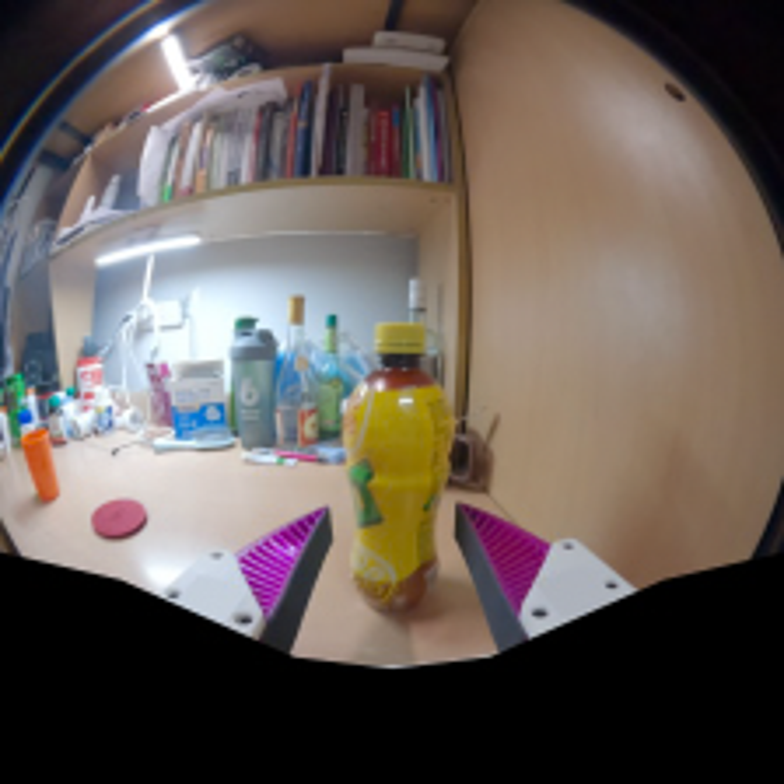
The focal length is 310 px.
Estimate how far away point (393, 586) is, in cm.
17.8
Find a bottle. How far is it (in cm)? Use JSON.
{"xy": [397, 477], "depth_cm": 16.5}
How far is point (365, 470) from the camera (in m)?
0.169
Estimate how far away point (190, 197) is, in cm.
35.0
